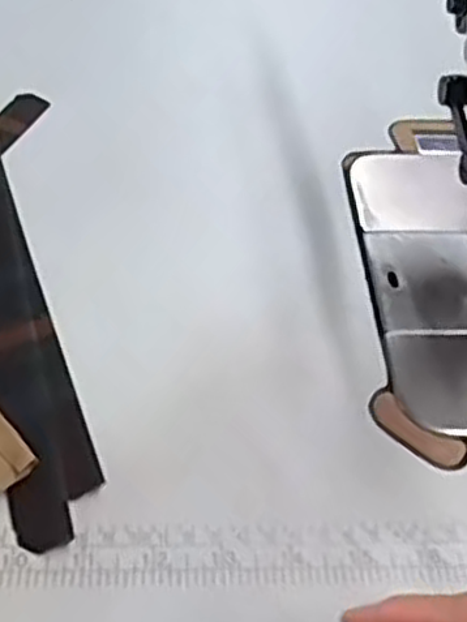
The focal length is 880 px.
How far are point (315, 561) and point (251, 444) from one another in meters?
0.05

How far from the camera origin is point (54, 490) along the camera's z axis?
1.167ft

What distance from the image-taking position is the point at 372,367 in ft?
1.33

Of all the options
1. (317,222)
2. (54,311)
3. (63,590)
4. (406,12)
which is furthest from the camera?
(406,12)

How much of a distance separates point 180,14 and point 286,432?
0.32 m

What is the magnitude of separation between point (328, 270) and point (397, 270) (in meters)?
0.04

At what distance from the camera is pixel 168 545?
35.0 cm

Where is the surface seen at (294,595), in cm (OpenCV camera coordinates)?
(2.1, 9.9, 34.3)

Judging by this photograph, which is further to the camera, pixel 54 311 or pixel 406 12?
pixel 406 12

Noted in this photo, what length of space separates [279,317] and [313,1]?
27.2 cm

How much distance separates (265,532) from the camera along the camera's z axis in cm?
35.7

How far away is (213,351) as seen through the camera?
41.2 centimetres

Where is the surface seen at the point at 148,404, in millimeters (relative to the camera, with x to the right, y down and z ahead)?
(-36, 38, 387)

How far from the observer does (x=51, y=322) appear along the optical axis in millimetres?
408

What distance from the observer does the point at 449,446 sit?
1.263ft

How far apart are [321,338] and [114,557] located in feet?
0.44

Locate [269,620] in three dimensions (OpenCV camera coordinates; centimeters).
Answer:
(1.2, 10.6, 33.7)

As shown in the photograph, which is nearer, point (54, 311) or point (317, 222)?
point (54, 311)

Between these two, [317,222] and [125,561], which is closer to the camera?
[125,561]

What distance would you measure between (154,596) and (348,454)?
96 millimetres

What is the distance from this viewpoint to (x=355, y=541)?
1.173 feet

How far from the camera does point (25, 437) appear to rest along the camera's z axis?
36.5 cm

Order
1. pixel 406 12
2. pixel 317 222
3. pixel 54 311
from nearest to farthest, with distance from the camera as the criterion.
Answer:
pixel 54 311, pixel 317 222, pixel 406 12
